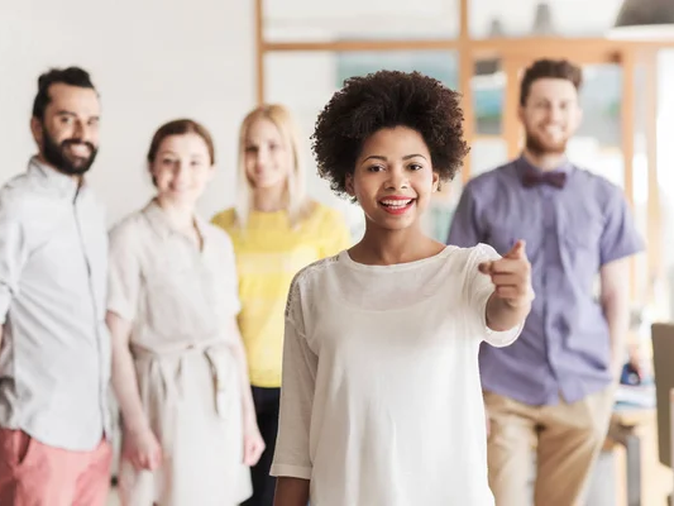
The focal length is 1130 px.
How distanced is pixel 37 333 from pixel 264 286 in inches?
31.6

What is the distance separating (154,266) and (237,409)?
507mm

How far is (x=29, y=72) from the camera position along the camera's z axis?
4769mm

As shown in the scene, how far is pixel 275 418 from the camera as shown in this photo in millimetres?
3602

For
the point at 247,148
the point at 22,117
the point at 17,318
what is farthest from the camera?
the point at 22,117

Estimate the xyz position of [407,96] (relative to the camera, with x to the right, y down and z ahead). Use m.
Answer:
(0.11, -0.24, 1.76)

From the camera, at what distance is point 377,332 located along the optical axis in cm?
169

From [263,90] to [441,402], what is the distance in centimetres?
467

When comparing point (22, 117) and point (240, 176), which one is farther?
point (22, 117)

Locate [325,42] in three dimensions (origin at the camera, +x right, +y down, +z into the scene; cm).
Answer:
(-6, -116, 624)

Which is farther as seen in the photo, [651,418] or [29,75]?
[29,75]

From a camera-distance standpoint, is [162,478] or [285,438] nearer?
[285,438]

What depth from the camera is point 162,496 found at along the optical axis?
343 cm

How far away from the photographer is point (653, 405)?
3.84 meters

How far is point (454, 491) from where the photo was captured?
165 centimetres

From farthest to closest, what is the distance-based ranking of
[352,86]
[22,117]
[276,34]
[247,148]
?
[276,34], [22,117], [247,148], [352,86]

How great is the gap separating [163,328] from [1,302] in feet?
1.92

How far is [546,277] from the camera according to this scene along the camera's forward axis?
10.8 ft

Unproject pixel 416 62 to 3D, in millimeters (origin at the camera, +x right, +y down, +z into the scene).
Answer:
(447, -1067, 6343)

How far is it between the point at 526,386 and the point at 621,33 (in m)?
1.35

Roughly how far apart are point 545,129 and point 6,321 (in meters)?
1.63

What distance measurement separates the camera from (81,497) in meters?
3.08

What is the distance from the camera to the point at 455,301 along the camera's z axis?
1.69 metres
